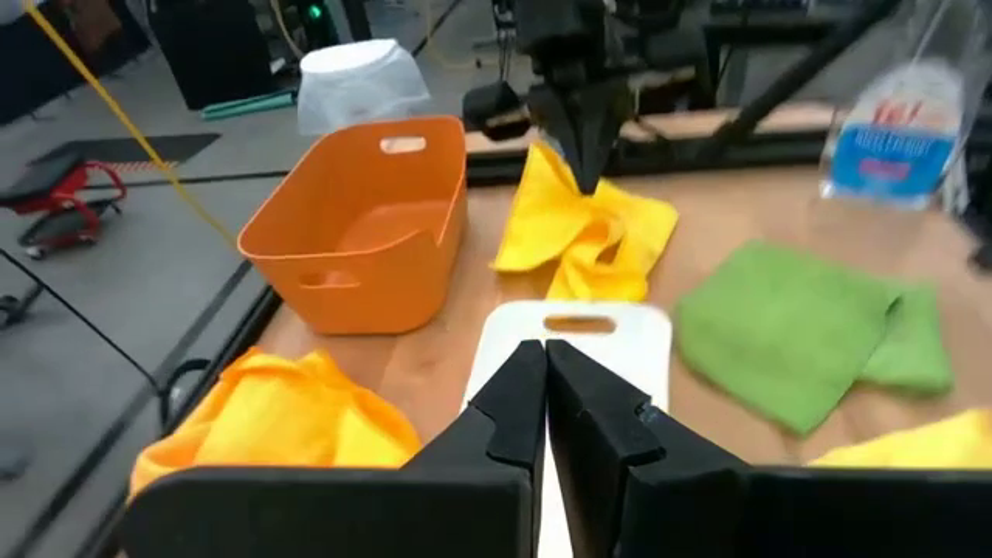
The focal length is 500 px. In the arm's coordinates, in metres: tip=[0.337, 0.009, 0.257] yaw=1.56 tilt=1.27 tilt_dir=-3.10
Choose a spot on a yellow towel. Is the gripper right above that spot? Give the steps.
Yellow towel: at (949, 444)
Where the gripper would land: below the picture
Gap right in the picture ≈ 0.243 m
Gap up in the picture ≈ 0.117 m
Picture right, in the arm's axes = (cos(yaw), sin(yaw)) = (cos(1.56), sin(1.56)) = (0.011, 1.000)
Picture up, in the arm's axes = (-sin(yaw), cos(yaw)) = (-1.000, 0.011)
Move = gap right * picture right + gap up * picture up = 0.243 * (0.011, 1.000) + 0.117 * (-1.000, 0.011) = (-0.114, 0.244) m
Goal = tip + move = (0.337, 0.009) + (-0.114, 0.244) = (0.223, 0.253) m
Length of the move = sqrt((-0.114)^2 + 0.244^2) = 0.269 m
Lined up (within 0.02 m)? 0.269 >= 0.02, so no
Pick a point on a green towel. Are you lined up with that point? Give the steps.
Green towel: at (794, 326)
Where the gripper would land: below the picture
Gap right in the picture ≈ 0.199 m
Gap up in the picture ≈ 0.232 m
Picture right, in the arm's axes = (cos(yaw), sin(yaw)) = (cos(1.56), sin(1.56)) = (0.011, 1.000)
Picture up, in the arm's axes = (-sin(yaw), cos(yaw)) = (-1.000, 0.011)
Move = gap right * picture right + gap up * picture up = 0.199 * (0.011, 1.000) + 0.232 * (-1.000, 0.011) = (-0.230, 0.202) m
Goal = tip + move = (0.337, 0.009) + (-0.230, 0.202) = (0.107, 0.211) m
Length of the move = sqrt((-0.230)^2 + 0.202^2) = 0.306 m
Lined up (within 0.02 m)? 0.306 >= 0.02, so no
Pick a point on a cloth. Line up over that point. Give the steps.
Cloth: at (600, 231)
Where the gripper would land: below the picture
Gap right in the picture ≈ 0.057 m
Gap up in the picture ≈ 0.342 m
Picture right, in the arm's axes = (cos(yaw), sin(yaw)) = (cos(1.56), sin(1.56)) = (0.011, 1.000)
Picture up, in the arm's axes = (-sin(yaw), cos(yaw)) = (-1.000, 0.011)
Move = gap right * picture right + gap up * picture up = 0.057 * (0.011, 1.000) + 0.342 * (-1.000, 0.011) = (-0.341, 0.061) m
Goal = tip + move = (0.337, 0.009) + (-0.341, 0.061) = (-0.004, 0.070) m
Length of the move = sqrt((-0.341)^2 + 0.061^2) = 0.346 m
Lined up to begin with (within 0.02 m)? 0.346 >= 0.02, so no
